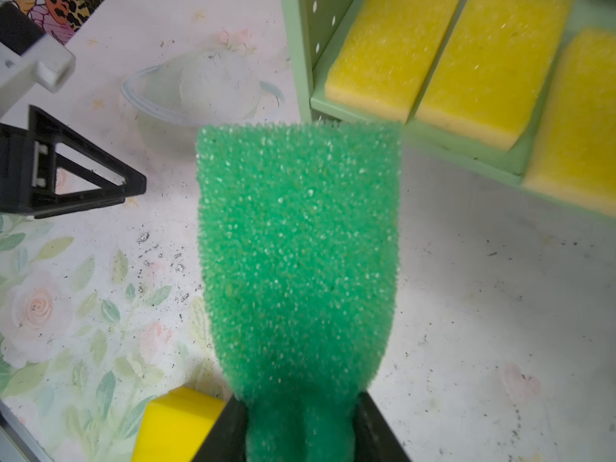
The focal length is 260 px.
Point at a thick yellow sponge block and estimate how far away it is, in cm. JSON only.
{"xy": [379, 69], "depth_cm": 19.2}
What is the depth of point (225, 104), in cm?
38.9
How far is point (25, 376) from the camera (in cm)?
32.2
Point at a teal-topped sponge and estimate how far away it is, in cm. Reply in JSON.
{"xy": [300, 203], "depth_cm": 7.1}
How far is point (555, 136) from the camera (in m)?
0.164
